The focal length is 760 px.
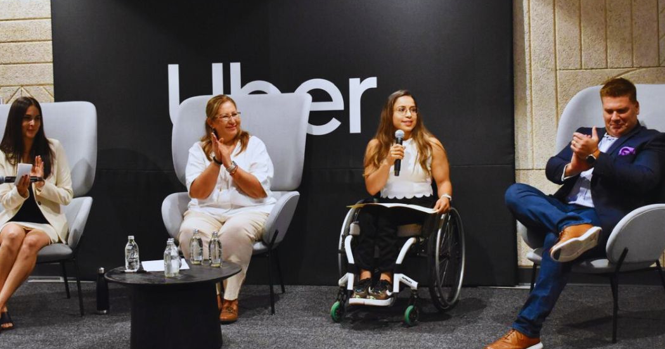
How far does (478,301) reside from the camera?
164 inches

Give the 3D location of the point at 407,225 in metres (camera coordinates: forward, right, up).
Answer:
(3.75, 0.37, -0.25)

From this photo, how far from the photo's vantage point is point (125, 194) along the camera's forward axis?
4881 mm

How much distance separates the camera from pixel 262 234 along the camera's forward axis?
3.95 meters

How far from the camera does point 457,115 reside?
4.48 meters

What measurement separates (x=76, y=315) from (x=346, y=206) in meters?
1.57

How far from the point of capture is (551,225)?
3.33m

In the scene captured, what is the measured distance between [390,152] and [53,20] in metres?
2.56

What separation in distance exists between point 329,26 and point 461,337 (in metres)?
2.10

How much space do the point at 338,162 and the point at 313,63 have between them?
63 cm

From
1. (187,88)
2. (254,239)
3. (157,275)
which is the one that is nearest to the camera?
(157,275)

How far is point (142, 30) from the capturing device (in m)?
4.79

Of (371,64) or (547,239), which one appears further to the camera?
(371,64)

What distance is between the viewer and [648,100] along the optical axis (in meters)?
3.74

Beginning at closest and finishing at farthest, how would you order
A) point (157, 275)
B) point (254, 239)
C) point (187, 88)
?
point (157, 275), point (254, 239), point (187, 88)

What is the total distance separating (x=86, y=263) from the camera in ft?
16.3

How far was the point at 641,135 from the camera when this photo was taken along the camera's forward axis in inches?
136

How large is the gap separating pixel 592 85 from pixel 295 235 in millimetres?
1981

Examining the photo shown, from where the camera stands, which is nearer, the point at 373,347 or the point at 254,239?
the point at 373,347

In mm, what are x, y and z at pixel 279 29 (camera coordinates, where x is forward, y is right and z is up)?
(4658, -323, 891)

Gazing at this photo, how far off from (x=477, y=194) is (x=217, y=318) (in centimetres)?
187

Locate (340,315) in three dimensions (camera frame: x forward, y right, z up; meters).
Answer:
(3.73, 0.04, -0.69)

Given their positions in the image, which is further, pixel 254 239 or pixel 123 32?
pixel 123 32
